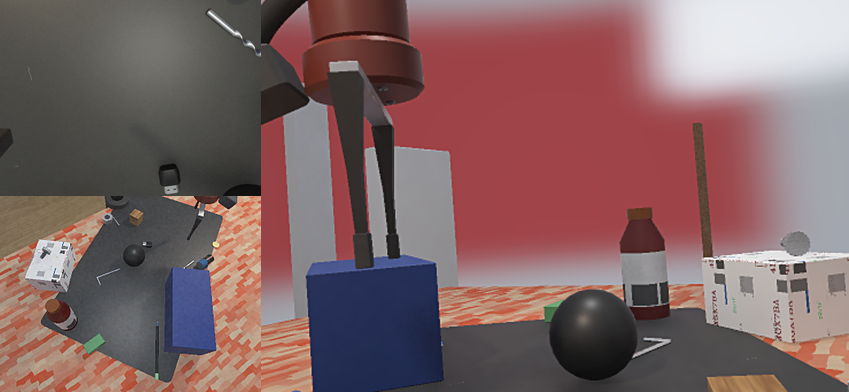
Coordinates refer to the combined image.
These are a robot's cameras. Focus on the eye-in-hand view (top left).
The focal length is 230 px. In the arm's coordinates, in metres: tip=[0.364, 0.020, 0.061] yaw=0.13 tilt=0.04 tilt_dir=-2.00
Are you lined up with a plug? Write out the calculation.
Plug: at (169, 178)
Spot straight below the gripper: (138, 68)
Gap right in the image ≈ 0.033 m
Gap up in the image ≈ -0.105 m
Image right, in the arm's axes = (cos(yaw), sin(yaw)) = (cos(0.13), sin(0.13)) = (0.992, 0.130)
Image up, in the arm's axes = (-sin(yaw), cos(yaw)) = (-0.130, 0.992)
Move = gap right × image right + gap up × image up = 0.033 × (0.992, 0.130) + (-0.105) × (-0.130, 0.992) = (0.046, -0.100) m
Goal = tip + move = (0.364, 0.020) + (0.046, -0.100) = (0.410, -0.080) m
Length of the move = √(0.046² + (-0.100)²) = 0.110 m
Lined up (within 0.02 m)? 0.110 ≥ 0.02, so no
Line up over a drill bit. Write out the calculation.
Drill bit: at (231, 30)
Spot straight below the gripper: (138, 68)
Gap right in the image ≈ 0.071 m
Gap up in the image ≈ 0.031 m
Image right, in the arm's axes = (cos(yaw), sin(yaw)) = (cos(0.13), sin(0.13)) = (0.992, 0.130)
Image up, in the arm's axes = (-sin(yaw), cos(yaw)) = (-0.130, 0.992)
Move = gap right × image right + gap up × image up = 0.071 × (0.992, 0.130) + 0.031 × (-0.130, 0.992) = (0.066, 0.040) m
Goal = tip + move = (0.364, 0.020) + (0.066, 0.040) = (0.430, 0.060) m
Length of the move = √(0.066² + 0.040²) = 0.077 m
Already lined up (within 0.02 m)? 0.077 ≥ 0.02, so no
